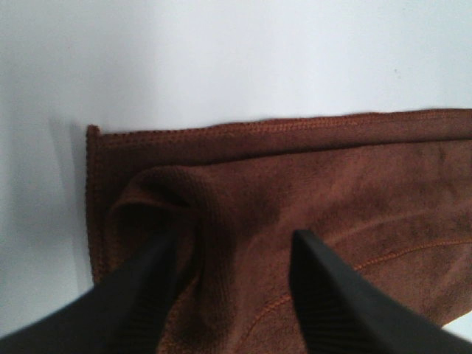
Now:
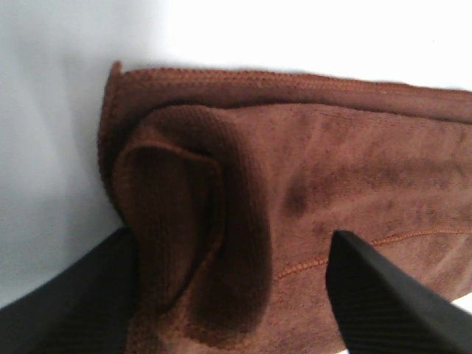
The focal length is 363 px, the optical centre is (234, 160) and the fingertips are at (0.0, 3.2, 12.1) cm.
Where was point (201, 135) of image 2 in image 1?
[179, 192]
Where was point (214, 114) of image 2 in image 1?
[190, 174]
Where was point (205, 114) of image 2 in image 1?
[181, 174]
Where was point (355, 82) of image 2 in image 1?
[322, 119]
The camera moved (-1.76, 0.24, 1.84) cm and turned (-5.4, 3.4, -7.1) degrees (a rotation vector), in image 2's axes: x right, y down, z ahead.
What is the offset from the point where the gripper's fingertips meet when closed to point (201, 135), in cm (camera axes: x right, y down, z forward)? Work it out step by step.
Match in image 1: (179, 192)
Lens distortion: small
Corrected for the turn = (179, 192) rotated by (5.4, -3.4, 7.1) degrees = (156, 150)
Shift in x = 156 - 201 = -45 px
Pixels from centre = 156 - 234 = -78 px
Depth = (focal length * move right - pixels from centre * move ahead) / shift = (363 * (-1.76) - (-78) * 1.84) / (-45) = (-638.88 - (-143.52)) / (-45) = -495.36 / (-45) = 11.0 cm
Right of the camera = (x - centre x) * depth / focal length = (201 - 234) * 11.0 / 363 = -1.0 cm
Down from the camera = (y - centre y) * depth / focal length = (135 - 160) * 11.0 / 363 = -0.8 cm
From the fingertips = (right, down, depth) - fingertips = (-1.0, -0.8, 11.0) - (0.0, 3.2, 12.1) = (-1.0, -4.0, -1.1) cm
Between the fingers? no
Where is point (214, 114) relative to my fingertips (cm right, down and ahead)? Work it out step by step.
Match in image 1: (190, 174)
Lens distortion: small
Corrected for the turn = (190, 174) rotated by (5.4, -3.4, 7.1) degrees = (169, 133)
Shift in x = 169 - 214 = -45 px
Pixels from centre = 169 - 234 = -65 px
Depth = (focal length * move right - pixels from centre * move ahead) / shift = (363 * (-1.76) - (-65) * 1.84) / (-45) = (-638.88 - (-119.6)) / (-45) = -519.28 / (-45) = 11.5 cm
Right of the camera = (x - centre x) * depth / focal length = (214 - 234) * 11.5 / 363 = -0.6 cm
Down from the camera = (y - centre y) * depth / focal length = (114 - 160) * 11.5 / 363 = -1.5 cm
From the fingertips = (right, down, depth) - fingertips = (-0.6, -1.5, 11.5) - (0.0, 3.2, 12.1) = (-0.6, -4.7, -0.6) cm
Between the fingers? no
